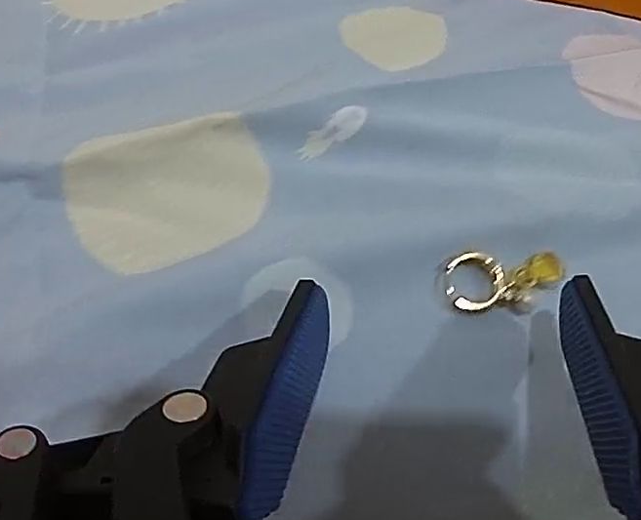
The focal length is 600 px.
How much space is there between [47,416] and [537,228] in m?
0.129

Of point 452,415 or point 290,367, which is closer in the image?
point 290,367

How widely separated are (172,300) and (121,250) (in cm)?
1.9

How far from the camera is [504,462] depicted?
121mm

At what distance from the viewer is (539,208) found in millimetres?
152

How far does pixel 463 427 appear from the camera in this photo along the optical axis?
125 mm

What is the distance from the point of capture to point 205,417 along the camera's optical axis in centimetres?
8.4

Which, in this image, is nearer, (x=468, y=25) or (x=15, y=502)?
(x=15, y=502)

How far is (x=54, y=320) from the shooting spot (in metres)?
0.135

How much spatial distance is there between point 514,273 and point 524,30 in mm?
98

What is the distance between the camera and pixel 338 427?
12.5 cm

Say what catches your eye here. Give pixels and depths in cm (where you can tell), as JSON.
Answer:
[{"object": "blue spotted sheet", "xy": [149, 87], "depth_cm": 17.0}, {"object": "gold ring-and-charm earring", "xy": [491, 282]}]

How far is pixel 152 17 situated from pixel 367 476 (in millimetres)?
154

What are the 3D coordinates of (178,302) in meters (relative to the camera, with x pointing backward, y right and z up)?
(-0.138, -0.033, -0.011)

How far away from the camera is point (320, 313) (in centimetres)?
12.0

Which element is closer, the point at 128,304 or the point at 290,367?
the point at 290,367

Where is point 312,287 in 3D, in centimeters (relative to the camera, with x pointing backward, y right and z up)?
(-12.1, -0.2, -0.5)

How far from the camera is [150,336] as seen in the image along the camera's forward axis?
134 millimetres
